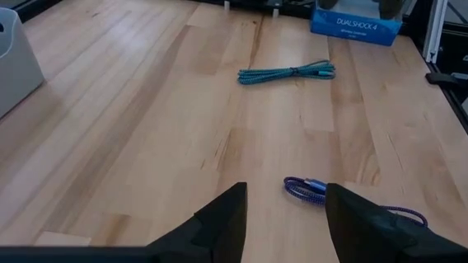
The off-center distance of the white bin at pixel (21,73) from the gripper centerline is 12.1 in to the left.
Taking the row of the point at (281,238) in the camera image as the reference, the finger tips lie above it.
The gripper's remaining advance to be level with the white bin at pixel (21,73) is 9.3 in.
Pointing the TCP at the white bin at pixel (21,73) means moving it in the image up.
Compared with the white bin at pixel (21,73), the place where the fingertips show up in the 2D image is lower.
